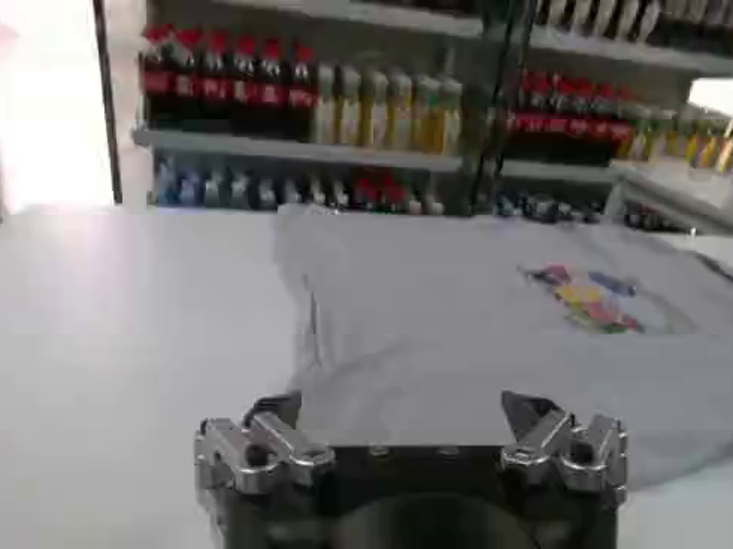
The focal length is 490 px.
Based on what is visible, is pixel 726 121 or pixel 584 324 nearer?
pixel 584 324

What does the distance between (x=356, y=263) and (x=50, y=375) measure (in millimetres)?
294

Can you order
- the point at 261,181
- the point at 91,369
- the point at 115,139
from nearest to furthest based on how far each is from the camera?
the point at 91,369
the point at 115,139
the point at 261,181

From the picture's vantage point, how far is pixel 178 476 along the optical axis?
256 mm

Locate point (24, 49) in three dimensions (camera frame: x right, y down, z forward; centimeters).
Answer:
(-115.7, -76.0, 168.3)

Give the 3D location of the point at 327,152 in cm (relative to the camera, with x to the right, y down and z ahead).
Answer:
(-10.5, -32.9, 134.1)

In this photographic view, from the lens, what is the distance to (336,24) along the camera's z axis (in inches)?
60.04

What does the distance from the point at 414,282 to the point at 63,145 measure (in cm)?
182.5

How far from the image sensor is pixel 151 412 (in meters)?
0.295

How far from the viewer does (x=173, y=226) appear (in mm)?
561

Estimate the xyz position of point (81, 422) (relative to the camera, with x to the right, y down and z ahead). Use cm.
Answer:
(-16.3, 8.5, 28.1)

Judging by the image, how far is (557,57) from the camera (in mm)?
1657

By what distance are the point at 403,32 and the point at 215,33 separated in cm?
58.5

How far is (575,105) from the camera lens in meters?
1.448

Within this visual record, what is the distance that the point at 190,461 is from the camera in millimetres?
266

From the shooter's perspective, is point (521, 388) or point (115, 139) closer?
point (521, 388)

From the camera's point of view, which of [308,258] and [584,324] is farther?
[308,258]

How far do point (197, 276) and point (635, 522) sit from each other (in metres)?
0.384

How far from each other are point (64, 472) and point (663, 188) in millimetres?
1287

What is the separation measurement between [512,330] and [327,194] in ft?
3.615

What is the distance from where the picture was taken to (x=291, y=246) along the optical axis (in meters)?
0.542

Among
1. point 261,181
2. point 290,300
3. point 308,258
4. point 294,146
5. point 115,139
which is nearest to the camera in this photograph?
point 290,300

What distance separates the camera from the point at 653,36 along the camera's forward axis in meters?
1.452
